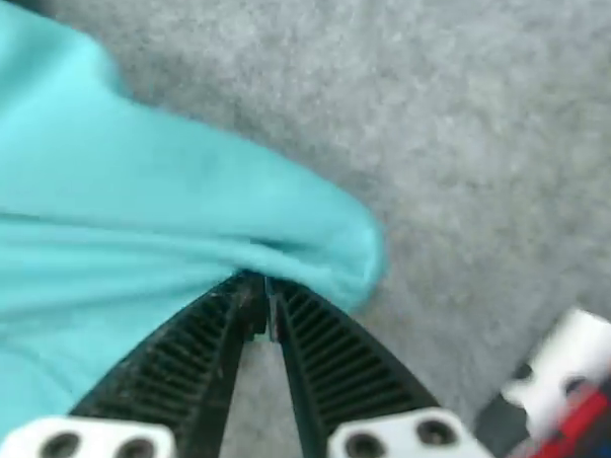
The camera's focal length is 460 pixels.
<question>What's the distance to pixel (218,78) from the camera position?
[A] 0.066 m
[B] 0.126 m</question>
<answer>[B]</answer>
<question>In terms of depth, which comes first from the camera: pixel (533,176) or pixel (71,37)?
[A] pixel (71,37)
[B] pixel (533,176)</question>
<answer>[A]</answer>
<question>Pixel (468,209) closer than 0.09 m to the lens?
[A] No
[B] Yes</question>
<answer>[A]</answer>
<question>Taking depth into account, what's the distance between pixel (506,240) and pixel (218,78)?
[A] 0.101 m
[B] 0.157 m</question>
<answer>[A]</answer>
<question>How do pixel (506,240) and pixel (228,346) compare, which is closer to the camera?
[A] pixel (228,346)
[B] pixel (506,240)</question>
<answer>[A]</answer>
